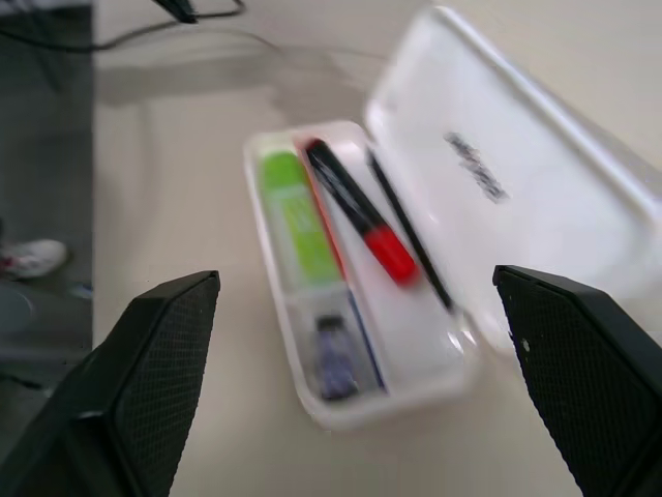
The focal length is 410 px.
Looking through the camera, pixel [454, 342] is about 22.2 centimetres away.
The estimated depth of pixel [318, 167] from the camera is 28.9 centimetres.
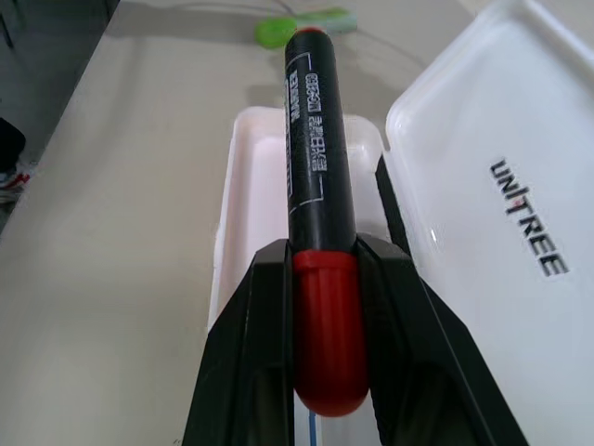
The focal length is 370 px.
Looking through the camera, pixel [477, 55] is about 17.7 centimetres away.
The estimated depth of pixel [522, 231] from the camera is 13.8 centimetres.
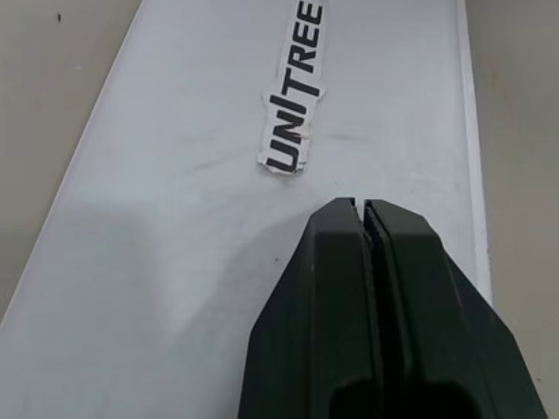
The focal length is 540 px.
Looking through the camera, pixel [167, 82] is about 12.4 centimetres away.
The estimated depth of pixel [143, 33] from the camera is 13.3 centimetres.
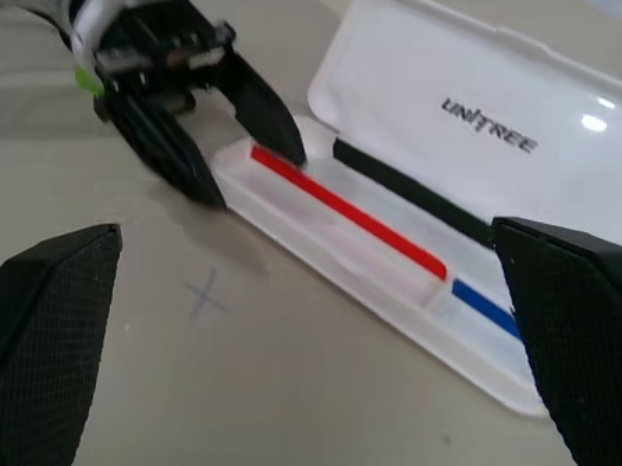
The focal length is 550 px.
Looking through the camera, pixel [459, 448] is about 22.1 centimetres away.
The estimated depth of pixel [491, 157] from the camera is 31.0 centimetres.
